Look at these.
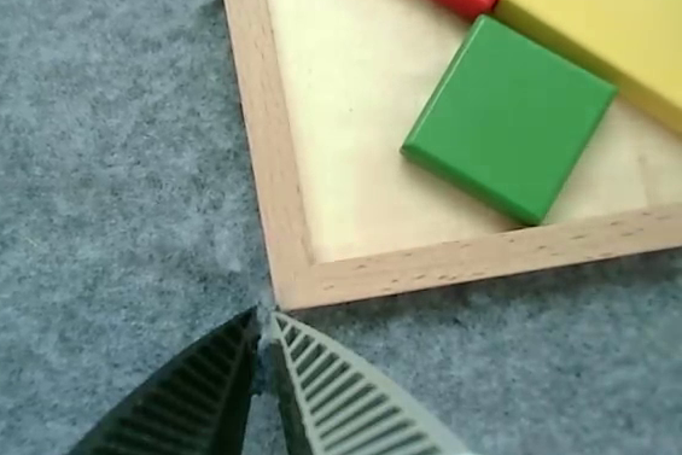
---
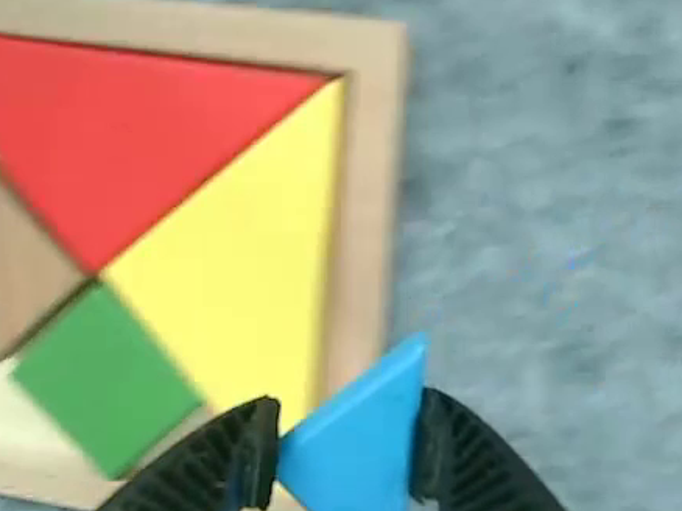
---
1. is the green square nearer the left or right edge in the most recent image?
Left.
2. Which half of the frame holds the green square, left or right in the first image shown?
Right.
